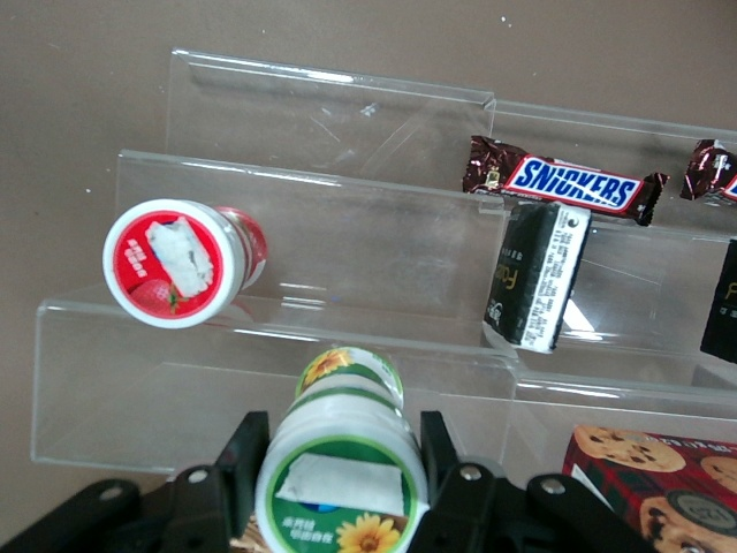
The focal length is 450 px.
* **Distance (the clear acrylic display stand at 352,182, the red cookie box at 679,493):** 27.3 cm
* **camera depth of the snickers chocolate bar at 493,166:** 31.1 cm
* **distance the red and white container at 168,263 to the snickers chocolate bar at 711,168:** 35.8 cm
